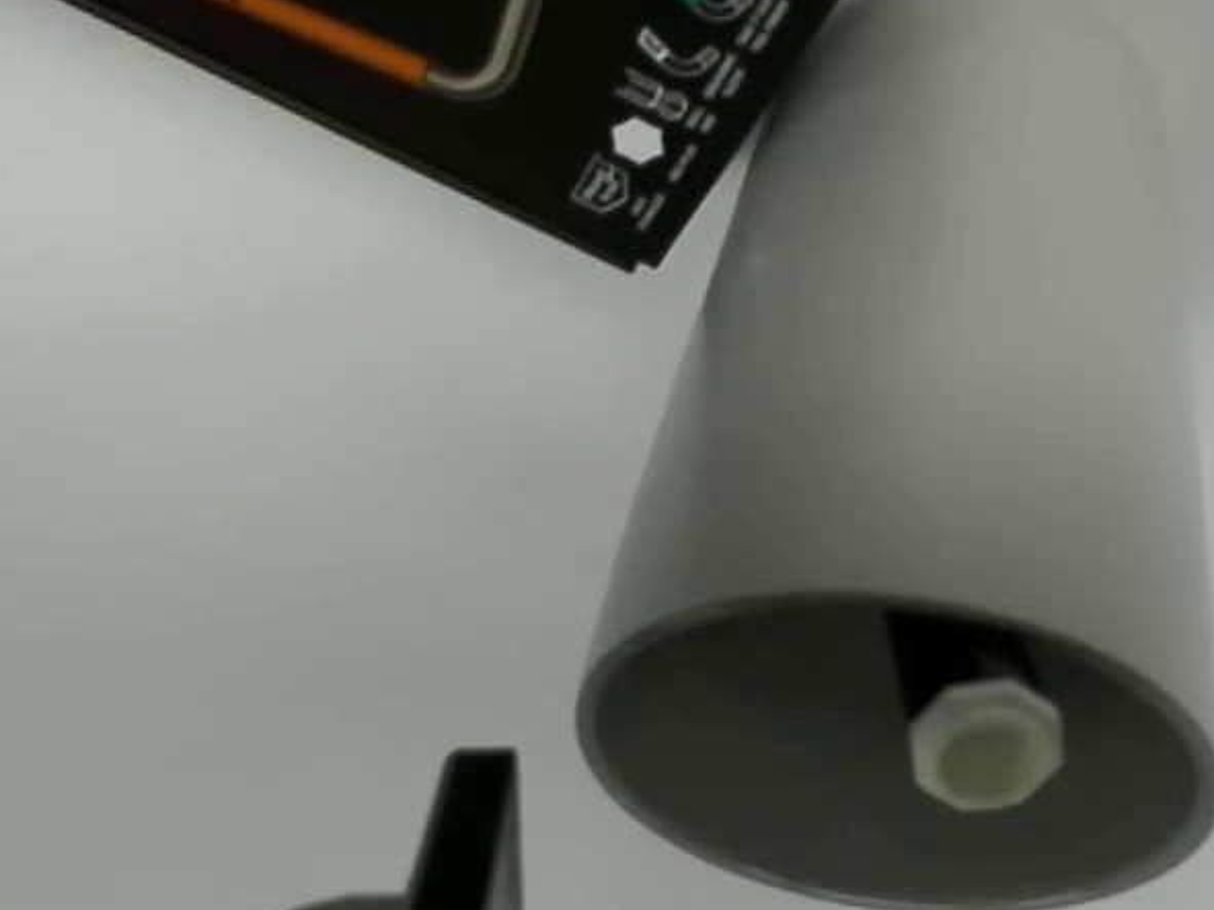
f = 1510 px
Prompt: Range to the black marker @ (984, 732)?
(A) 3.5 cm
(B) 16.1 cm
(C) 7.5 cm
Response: B

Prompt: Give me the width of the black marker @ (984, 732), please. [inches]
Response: 0.6 in

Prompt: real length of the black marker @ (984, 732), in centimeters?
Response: 2.2 cm

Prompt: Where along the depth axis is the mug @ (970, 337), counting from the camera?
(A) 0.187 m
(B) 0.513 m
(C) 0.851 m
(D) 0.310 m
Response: A

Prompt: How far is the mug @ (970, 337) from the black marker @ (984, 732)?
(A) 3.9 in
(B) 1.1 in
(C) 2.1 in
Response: C

